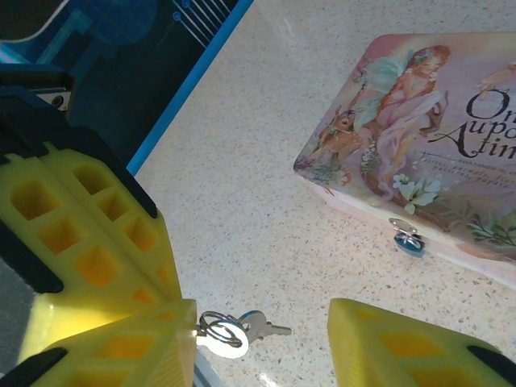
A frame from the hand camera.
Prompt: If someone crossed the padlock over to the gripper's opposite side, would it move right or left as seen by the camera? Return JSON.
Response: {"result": "left"}

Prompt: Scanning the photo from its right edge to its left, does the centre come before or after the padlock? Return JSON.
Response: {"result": "after"}

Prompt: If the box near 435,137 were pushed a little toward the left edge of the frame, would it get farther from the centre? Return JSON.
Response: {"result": "no"}

